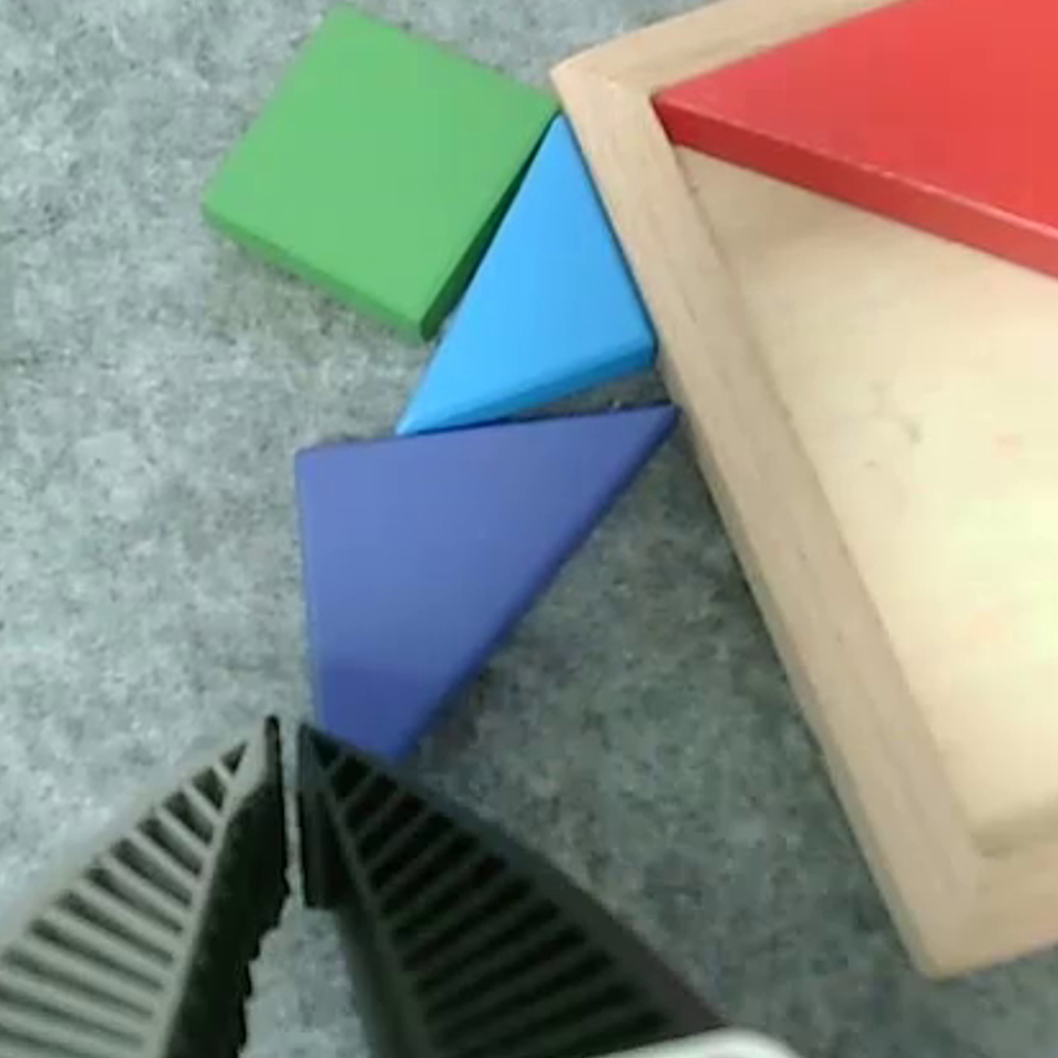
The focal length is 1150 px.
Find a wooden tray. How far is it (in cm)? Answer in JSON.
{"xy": [967, 454], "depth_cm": 13.9}
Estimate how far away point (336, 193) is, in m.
0.150
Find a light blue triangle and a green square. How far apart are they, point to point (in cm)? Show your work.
Light blue triangle: at (552, 324), depth ≈ 14.3 cm
Green square: at (380, 165), depth ≈ 15.0 cm
Offset in the image plane ≈ 3.1 cm
Depth offset = 15.0 − 14.3 = 0.7 cm
Distance = √(offset in the image plane² + depth offset²) = √(3.1² + 0.7²) = 3.2 cm
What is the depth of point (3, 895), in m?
0.145
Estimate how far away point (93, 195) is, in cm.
16.6
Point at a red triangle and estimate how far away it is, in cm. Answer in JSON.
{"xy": [1036, 113], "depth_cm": 14.0}
